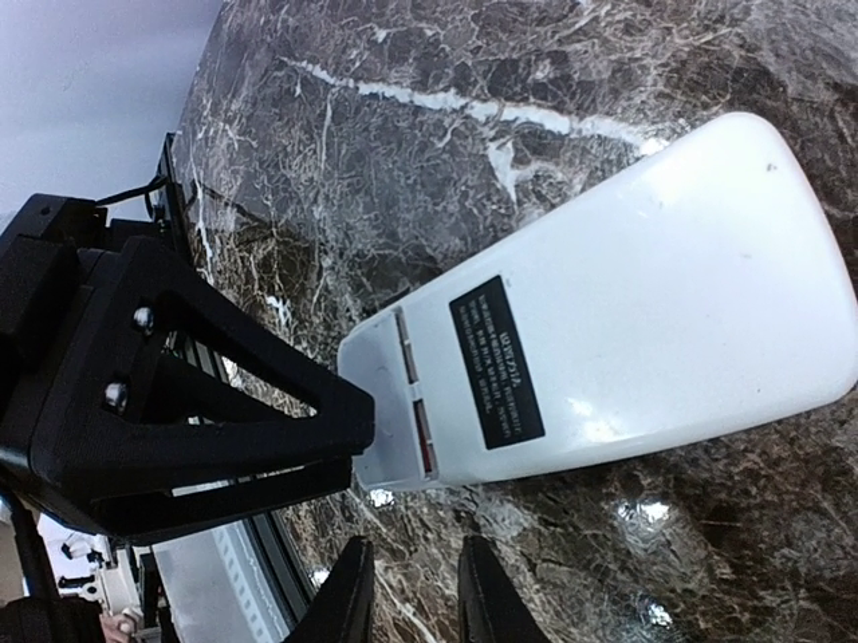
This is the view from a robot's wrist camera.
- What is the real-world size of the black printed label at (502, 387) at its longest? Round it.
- 4 centimeters
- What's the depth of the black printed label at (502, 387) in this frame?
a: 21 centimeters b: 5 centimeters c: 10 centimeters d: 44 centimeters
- c
